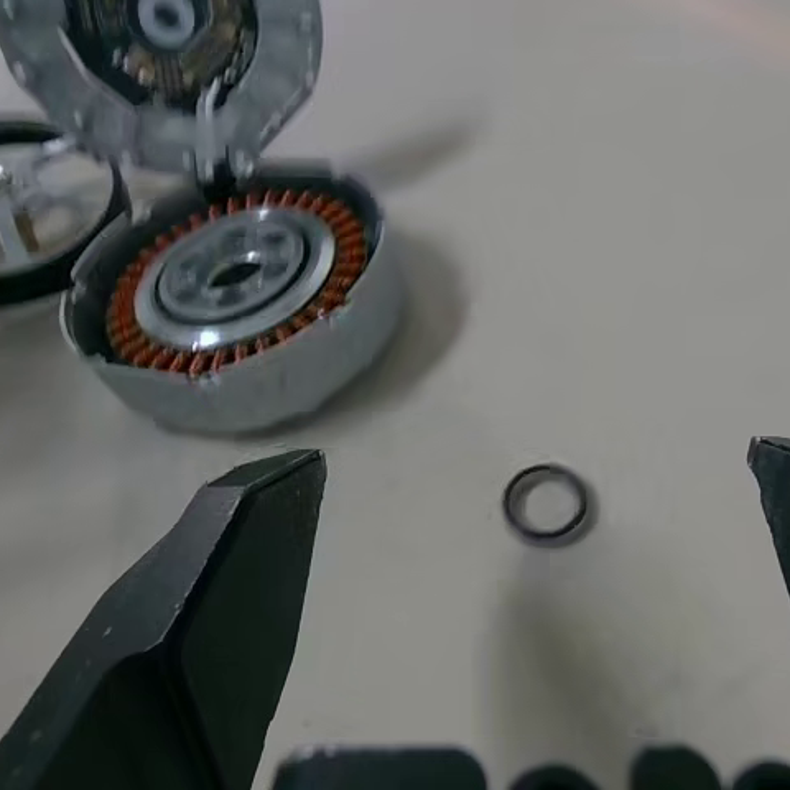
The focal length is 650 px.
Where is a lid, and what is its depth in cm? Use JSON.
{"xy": [171, 86], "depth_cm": 20.5}
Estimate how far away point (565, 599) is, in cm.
14.0
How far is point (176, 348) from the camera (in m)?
0.17
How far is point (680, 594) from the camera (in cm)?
13.6
